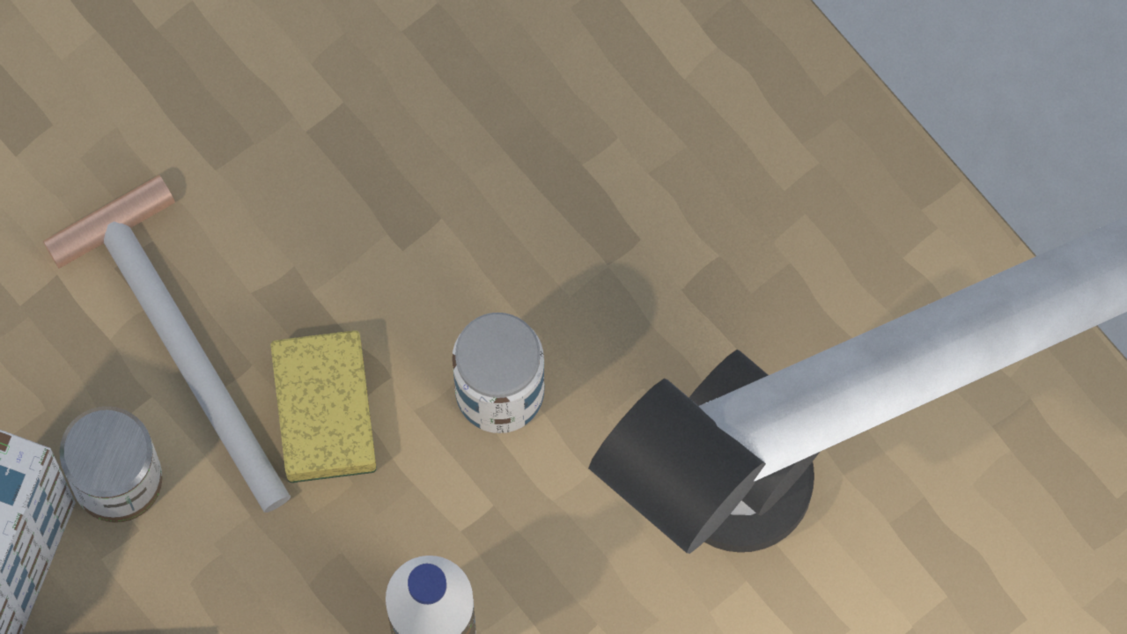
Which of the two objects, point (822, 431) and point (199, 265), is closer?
point (822, 431)

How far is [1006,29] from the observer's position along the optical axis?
512.4 cm

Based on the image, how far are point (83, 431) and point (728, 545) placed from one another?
528mm

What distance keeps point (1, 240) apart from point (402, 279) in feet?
1.09

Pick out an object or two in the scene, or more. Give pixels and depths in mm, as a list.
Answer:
- hammer (170, 324): 4109 mm
- bottle (430, 598): 3859 mm

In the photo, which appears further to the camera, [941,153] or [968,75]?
[968,75]

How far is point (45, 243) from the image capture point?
4127mm

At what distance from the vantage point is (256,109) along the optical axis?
13.712ft

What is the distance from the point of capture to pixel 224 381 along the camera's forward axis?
4.12 meters

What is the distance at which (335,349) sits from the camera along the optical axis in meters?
4.09

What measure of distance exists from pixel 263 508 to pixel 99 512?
133 millimetres

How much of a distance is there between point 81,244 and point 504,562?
435 millimetres

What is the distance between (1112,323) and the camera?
5.05 m

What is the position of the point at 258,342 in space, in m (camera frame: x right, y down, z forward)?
(-0.251, 0.021, 4.132)

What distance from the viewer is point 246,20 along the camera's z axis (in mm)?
4198

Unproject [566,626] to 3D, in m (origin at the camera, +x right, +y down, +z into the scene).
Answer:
(0.002, 0.251, 4.074)

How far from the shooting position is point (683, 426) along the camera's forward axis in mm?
3680

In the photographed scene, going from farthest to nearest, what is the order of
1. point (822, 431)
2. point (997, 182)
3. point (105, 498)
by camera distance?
point (997, 182), point (105, 498), point (822, 431)
